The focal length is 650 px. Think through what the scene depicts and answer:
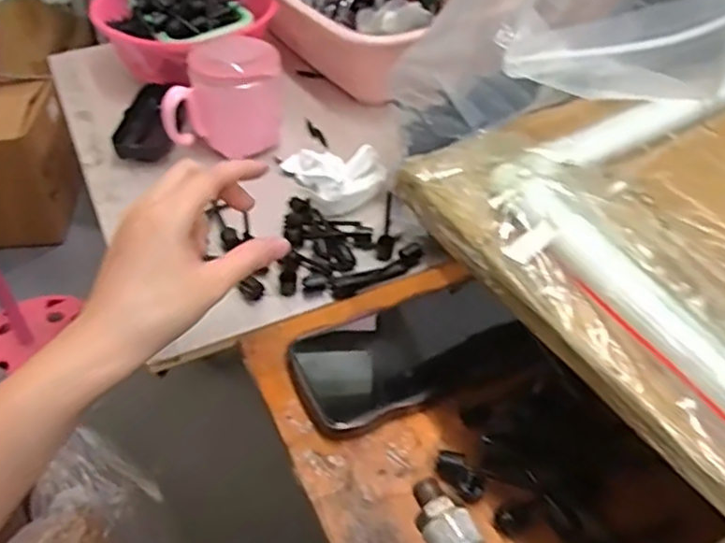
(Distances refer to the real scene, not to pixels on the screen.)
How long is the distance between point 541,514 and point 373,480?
0.306 ft

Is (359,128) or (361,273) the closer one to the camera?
(361,273)

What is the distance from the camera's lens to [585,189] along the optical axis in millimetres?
340

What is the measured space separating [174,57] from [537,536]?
0.511m

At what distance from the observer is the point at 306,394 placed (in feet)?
1.360

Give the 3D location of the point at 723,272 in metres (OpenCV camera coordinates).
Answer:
(0.166, 0.000, 0.314)

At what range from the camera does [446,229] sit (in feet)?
1.145

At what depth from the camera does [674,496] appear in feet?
1.190

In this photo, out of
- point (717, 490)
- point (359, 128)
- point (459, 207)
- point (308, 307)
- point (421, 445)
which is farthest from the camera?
point (359, 128)

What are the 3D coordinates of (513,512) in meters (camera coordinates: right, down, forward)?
(0.082, 0.133, 0.368)

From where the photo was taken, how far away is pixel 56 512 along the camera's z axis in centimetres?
62.5

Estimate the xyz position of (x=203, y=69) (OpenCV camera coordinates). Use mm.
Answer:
(-137, -173, 549)

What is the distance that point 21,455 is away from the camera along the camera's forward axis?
1.066 ft

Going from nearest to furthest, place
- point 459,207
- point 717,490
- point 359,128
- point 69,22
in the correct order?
point 717,490 → point 459,207 → point 359,128 → point 69,22

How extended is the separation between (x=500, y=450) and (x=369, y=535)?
0.294 ft

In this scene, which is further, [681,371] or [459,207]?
[459,207]

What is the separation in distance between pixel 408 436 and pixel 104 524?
0.379 meters

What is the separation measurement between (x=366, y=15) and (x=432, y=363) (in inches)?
14.35

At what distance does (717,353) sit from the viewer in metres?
0.264

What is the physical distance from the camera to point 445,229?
0.349 meters

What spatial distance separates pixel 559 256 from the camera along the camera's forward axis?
1.023ft

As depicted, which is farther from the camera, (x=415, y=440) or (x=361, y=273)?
(x=361, y=273)

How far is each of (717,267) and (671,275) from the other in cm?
2.8
